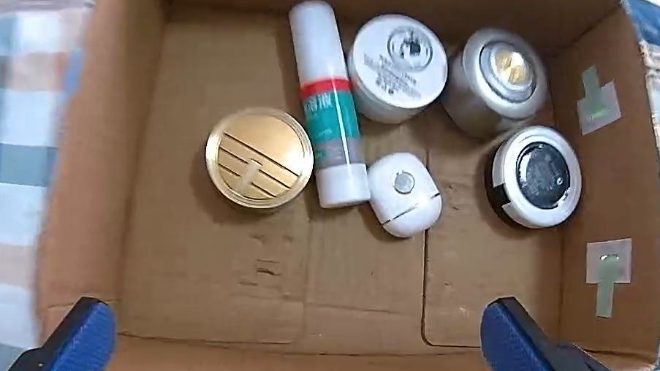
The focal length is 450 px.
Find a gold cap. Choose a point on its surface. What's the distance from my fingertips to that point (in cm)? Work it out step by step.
Where the fingertips would meet: at (295, 287), depth ≈ 13.1 cm
Gold cap: at (257, 152), depth ≈ 26.4 cm
Forward = object depth - fingertip depth = 26.4 - 13.1 = 13.3 cm
Right of the fingertips ≈ -2.3 cm
Down from the fingertips ≈ -4.5 cm
Distance = √(forward² + right² + down²) = √(13.3² + (-2.3)² + (-4.5)²) = 14.2 cm
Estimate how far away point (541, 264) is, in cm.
29.7
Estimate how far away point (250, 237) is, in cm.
28.3
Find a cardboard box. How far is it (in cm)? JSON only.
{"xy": [298, 307], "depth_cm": 27.5}
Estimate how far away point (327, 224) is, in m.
0.291
